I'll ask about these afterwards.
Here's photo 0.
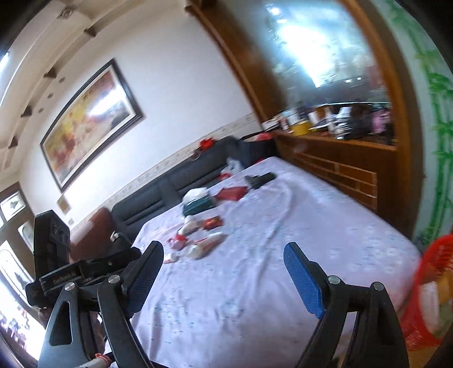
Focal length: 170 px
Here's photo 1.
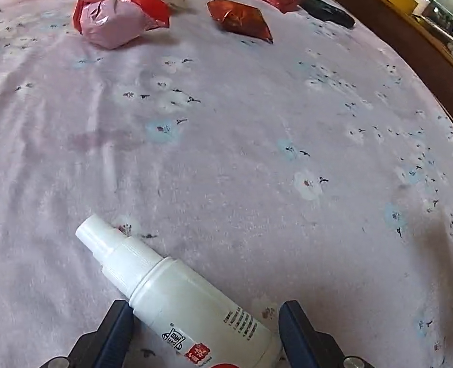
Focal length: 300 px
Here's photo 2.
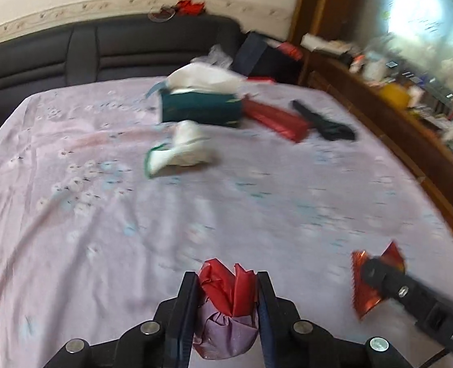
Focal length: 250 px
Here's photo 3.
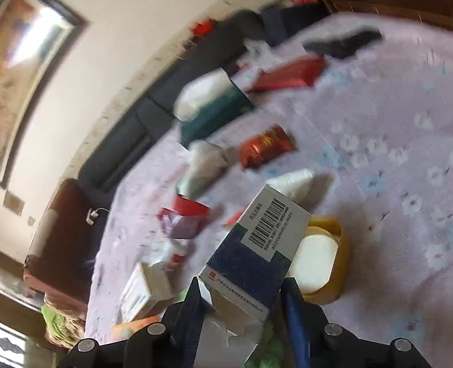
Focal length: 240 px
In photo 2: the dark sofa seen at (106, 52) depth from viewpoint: 1.1 m.
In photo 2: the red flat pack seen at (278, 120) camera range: 0.5 m.
